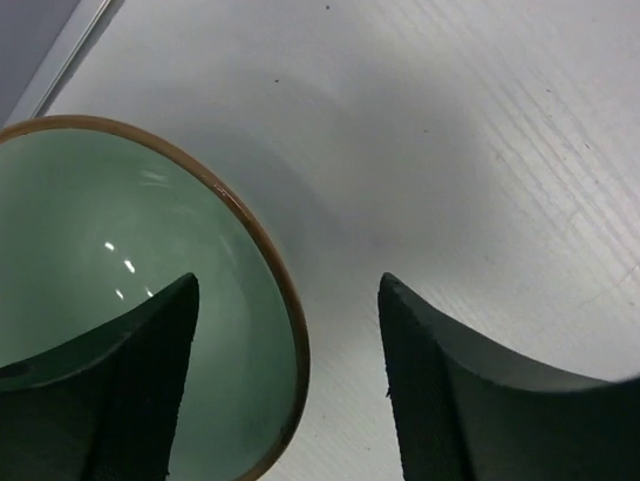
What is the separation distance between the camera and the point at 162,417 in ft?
0.368

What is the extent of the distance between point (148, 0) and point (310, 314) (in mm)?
133

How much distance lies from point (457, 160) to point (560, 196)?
1.39 inches

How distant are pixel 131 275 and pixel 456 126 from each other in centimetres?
12.8

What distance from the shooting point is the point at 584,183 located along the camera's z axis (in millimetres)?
147

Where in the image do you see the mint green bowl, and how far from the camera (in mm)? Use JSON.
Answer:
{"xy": [79, 252], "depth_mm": 162}

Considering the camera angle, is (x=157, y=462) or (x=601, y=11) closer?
(x=157, y=462)

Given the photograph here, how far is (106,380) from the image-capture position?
0.261 feet

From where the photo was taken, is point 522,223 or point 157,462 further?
point 522,223

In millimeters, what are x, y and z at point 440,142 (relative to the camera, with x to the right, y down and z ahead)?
(40, -33, 153)

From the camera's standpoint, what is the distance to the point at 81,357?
83mm

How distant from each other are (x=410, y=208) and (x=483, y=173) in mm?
27

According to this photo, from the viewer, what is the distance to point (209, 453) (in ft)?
0.493

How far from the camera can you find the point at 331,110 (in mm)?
159

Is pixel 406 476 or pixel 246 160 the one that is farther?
pixel 246 160

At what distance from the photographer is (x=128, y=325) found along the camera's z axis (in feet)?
0.330

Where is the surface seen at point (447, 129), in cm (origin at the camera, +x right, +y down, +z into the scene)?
(4.2, -3.7, 15.2)

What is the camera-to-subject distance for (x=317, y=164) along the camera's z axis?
0.166 metres
